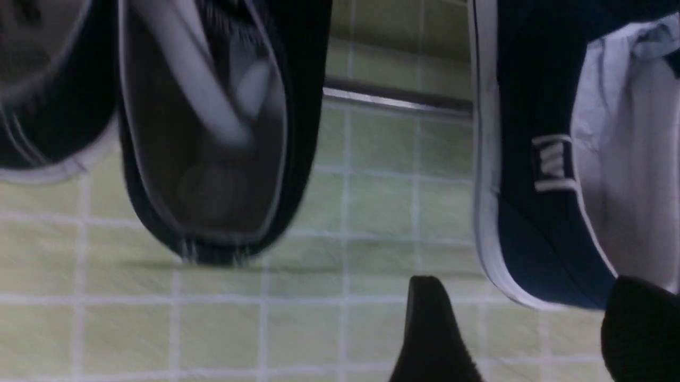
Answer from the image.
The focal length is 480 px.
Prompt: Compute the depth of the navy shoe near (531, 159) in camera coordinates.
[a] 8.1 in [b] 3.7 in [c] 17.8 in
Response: [a] 8.1 in

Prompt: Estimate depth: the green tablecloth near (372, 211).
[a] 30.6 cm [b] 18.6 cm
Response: [a] 30.6 cm

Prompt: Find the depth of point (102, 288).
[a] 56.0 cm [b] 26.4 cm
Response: [b] 26.4 cm

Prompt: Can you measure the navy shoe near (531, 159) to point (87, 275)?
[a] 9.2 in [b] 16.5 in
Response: [a] 9.2 in

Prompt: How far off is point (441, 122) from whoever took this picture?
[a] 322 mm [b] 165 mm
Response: [a] 322 mm

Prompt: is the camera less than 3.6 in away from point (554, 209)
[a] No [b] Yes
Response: [a] No

